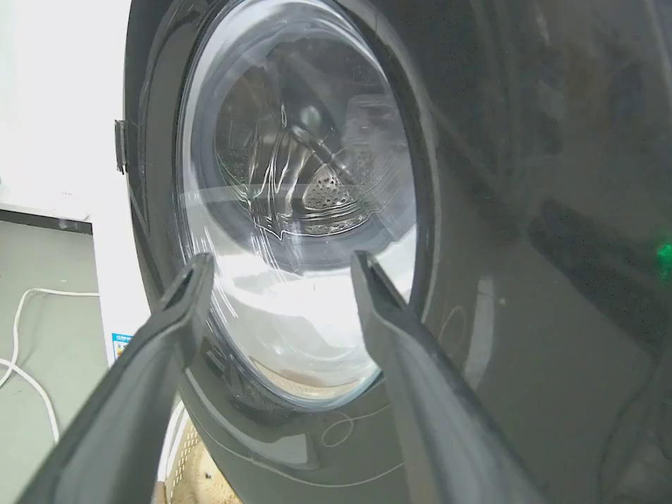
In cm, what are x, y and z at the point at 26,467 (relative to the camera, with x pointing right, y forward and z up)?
(-47.0, 45.7, -33.3)

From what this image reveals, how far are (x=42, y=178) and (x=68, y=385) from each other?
718mm

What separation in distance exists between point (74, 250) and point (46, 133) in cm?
35.3

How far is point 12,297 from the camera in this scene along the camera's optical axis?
730 millimetres

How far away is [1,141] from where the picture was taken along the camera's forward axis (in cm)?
86.9

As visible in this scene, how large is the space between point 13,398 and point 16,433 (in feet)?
0.255

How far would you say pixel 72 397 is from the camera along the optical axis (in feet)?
1.868

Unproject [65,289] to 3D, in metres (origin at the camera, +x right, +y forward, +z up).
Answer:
(-0.695, 0.800, -0.099)

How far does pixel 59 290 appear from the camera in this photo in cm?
79.1

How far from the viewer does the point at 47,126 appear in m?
0.869

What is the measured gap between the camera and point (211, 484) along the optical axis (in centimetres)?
42.7

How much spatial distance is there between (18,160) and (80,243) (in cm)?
31.0

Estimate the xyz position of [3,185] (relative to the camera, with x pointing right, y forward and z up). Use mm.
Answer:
(-1046, 932, 209)

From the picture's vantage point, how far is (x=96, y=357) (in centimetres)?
65.5

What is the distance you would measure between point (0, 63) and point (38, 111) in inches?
5.75

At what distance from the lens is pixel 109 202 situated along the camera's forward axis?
43.2cm

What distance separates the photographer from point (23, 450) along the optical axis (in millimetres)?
474

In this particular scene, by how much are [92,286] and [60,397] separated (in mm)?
348
